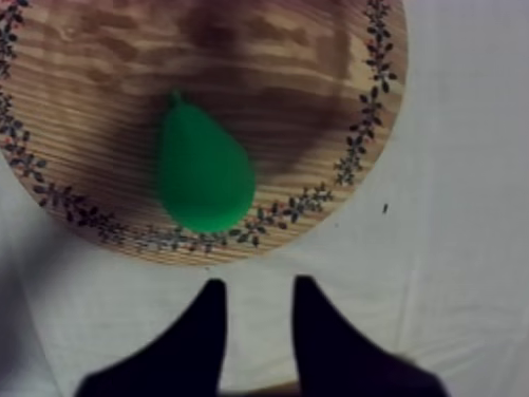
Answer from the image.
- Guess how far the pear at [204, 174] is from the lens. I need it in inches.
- Approx. 9.0 in.
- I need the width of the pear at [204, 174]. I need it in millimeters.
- Approx. 71 mm.
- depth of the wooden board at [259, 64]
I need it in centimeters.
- Approx. 26.6 cm.
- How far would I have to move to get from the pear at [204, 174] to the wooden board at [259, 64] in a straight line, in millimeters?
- Approx. 91 mm.
